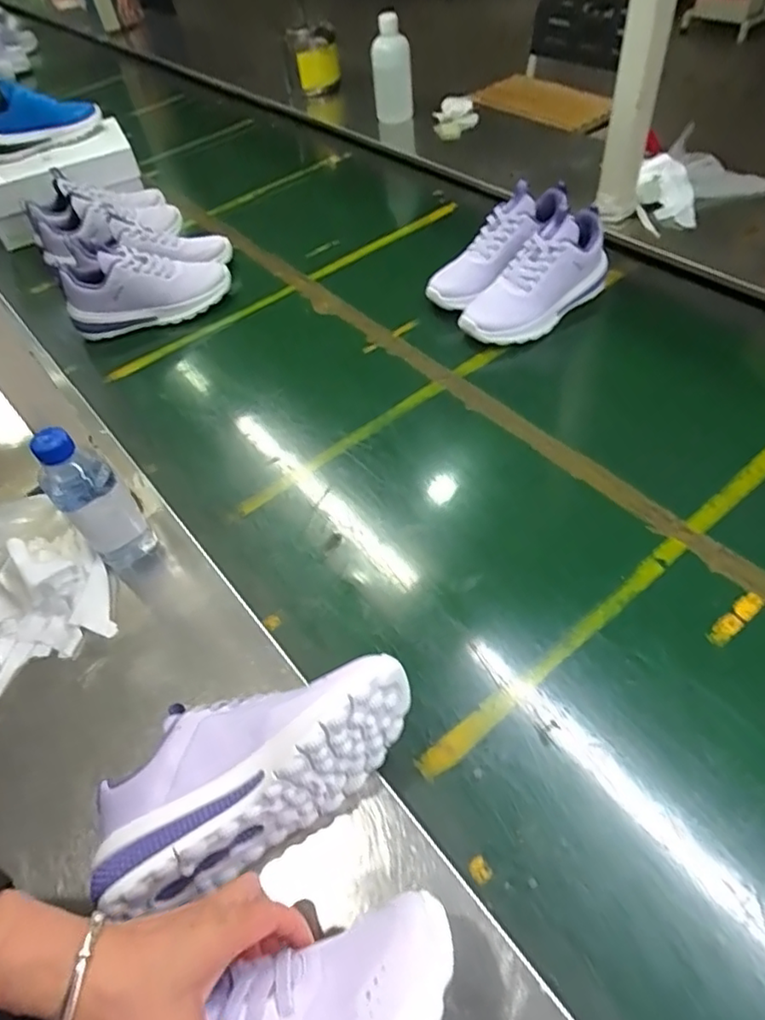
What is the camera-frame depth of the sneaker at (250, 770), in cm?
44.0
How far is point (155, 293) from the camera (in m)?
0.836
